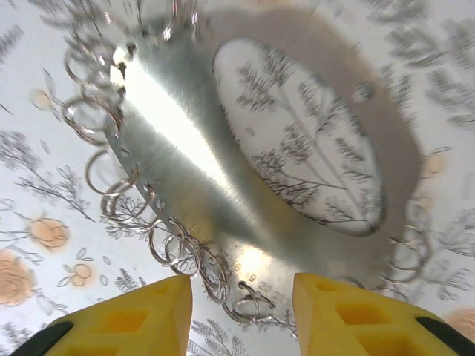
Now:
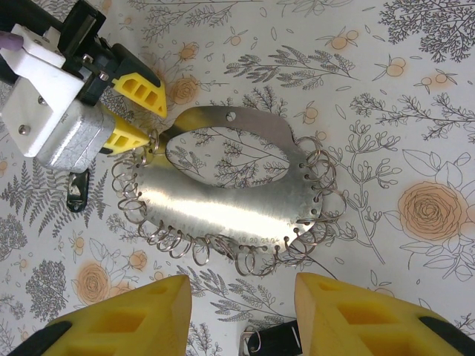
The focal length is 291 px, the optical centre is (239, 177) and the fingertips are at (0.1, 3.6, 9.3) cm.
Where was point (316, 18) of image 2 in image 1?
out of view
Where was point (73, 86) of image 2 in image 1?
out of view
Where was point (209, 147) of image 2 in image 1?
[260, 119]
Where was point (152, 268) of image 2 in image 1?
[74, 255]
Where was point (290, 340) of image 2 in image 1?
out of view
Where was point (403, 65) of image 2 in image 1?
out of view
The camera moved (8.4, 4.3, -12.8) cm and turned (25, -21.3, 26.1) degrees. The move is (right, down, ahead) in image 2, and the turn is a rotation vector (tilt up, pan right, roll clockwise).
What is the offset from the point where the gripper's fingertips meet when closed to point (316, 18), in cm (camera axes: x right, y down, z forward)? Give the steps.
In image 1: out of view, so can't triangulate
Depth by eye ~ 23.8 cm
Right of the camera ~ 6.4 cm
Down from the camera ~ -13.2 cm
Offset = (right, down, depth) - fingertips = (6.4, -13.2, 23.8) - (0.1, 3.6, 9.3) = (6.3, -16.8, 14.5) cm
Between the fingers? no
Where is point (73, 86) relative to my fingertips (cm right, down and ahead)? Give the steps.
In image 1: out of view, so can't triangulate
Depth by eye ~ 14.3 cm
Right of the camera ~ -8.3 cm
Down from the camera ~ -4.6 cm
Offset = (right, down, depth) - fingertips = (-8.3, -4.6, 14.3) - (0.1, 3.6, 9.3) = (-8.4, -8.2, 5.0) cm
Between the fingers? no
